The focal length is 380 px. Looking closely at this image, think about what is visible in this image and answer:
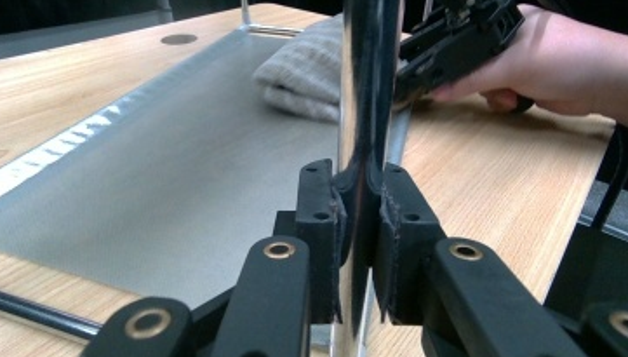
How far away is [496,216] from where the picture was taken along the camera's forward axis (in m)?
0.25

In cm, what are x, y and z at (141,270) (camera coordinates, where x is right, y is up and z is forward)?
(-9.4, -5.0, 20.5)

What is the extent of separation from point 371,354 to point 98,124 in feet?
0.98

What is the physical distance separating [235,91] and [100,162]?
0.514ft

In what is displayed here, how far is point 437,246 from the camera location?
0.07 m

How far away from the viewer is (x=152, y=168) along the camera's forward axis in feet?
0.92

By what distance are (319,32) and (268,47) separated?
0.531ft

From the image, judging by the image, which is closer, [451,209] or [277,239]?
[277,239]

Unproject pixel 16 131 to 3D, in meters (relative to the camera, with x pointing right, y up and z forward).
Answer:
(-0.255, 0.040, 0.320)

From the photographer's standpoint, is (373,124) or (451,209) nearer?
(373,124)

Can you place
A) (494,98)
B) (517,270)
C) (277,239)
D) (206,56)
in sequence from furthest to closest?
(206,56), (494,98), (517,270), (277,239)

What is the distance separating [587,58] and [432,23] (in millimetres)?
123

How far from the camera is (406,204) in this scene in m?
0.09

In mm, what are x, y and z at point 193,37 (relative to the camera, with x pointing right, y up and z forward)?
(-174, 204, 541)

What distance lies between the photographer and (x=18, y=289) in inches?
7.62

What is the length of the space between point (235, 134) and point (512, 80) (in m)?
0.23

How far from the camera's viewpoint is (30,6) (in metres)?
1.50

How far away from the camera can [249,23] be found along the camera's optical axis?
22.86 inches

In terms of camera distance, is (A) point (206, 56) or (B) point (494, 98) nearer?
(B) point (494, 98)

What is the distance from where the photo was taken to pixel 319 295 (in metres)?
0.08

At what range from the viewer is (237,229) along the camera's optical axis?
233 millimetres

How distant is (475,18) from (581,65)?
0.284 feet

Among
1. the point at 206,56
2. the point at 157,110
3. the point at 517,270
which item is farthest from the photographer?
the point at 206,56
